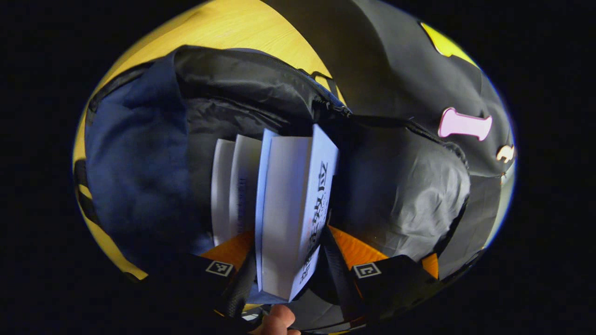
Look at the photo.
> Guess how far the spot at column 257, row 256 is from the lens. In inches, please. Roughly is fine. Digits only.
4
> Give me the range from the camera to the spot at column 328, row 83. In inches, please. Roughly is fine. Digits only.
13
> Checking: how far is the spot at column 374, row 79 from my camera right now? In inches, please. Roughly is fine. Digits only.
12
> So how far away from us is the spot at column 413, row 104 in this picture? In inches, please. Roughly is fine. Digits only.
12
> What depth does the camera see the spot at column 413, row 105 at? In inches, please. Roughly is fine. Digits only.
12
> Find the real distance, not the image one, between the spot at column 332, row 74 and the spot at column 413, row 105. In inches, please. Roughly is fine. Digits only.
11
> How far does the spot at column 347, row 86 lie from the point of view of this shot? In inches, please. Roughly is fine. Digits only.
15
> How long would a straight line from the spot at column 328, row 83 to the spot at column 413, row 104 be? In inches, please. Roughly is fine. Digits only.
11
